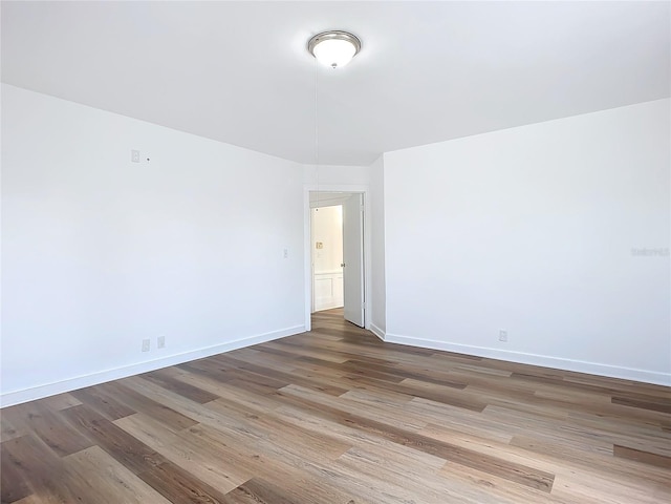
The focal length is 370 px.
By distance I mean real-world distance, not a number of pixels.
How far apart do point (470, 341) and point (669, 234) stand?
2121mm

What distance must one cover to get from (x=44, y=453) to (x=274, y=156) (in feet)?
13.0

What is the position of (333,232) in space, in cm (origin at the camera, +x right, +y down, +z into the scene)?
(-4, -43, 820)

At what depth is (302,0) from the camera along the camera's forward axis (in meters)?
1.95

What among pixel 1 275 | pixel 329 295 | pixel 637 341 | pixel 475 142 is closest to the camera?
pixel 1 275

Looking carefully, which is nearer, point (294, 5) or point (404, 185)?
point (294, 5)

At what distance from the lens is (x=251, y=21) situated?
2.12 m

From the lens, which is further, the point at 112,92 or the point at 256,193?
the point at 256,193

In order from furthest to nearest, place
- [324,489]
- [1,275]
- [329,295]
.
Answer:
[329,295] > [1,275] > [324,489]

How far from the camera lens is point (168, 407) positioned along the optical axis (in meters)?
2.87

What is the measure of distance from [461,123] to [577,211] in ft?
4.75

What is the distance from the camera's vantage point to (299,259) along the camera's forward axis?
5.54 m

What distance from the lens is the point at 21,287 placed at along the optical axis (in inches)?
116

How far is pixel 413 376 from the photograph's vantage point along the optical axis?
3.58m

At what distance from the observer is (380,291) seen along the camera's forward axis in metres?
5.29

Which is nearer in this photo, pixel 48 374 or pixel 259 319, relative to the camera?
pixel 48 374

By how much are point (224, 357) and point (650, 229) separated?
4.48 metres

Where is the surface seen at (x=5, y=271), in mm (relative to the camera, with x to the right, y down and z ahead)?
(-2587, 152, 2877)

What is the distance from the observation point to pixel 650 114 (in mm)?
3303

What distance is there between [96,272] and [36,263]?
0.46 m

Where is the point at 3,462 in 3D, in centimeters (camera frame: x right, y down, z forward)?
(-192, 122, 212)

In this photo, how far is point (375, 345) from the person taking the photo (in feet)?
15.7

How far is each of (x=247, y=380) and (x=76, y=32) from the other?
2949 millimetres
